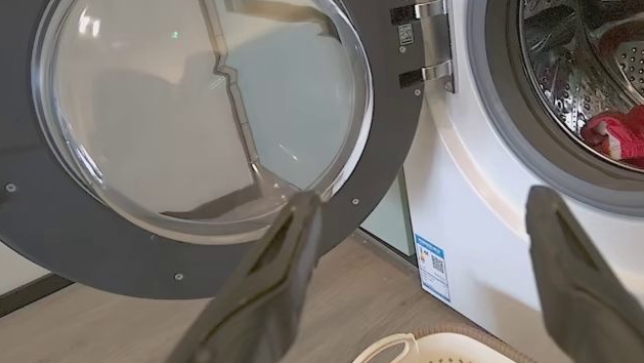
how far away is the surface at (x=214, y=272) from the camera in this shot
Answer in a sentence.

The range from the camera to the surface at (x=214, y=272) is 564 mm.

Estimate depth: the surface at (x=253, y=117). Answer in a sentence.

Measured from the camera, the surface at (x=253, y=117) is 524 mm away.

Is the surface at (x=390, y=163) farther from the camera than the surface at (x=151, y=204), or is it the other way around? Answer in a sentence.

Between the surface at (x=390, y=163) and the surface at (x=151, y=204), the one lying at greater depth is the surface at (x=390, y=163).

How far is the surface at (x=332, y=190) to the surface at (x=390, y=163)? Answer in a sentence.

Taking depth into account, the surface at (x=332, y=190) and the surface at (x=390, y=163) are 83 mm apart.

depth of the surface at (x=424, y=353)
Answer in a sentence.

By my estimate, the surface at (x=424, y=353) is 625 mm from the camera.

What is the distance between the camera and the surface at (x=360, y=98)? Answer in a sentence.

The z-distance from the camera to the surface at (x=360, y=98) is 548 mm.

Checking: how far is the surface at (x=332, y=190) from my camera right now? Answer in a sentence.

In this image, the depth of the surface at (x=332, y=190) is roughly 578 mm.

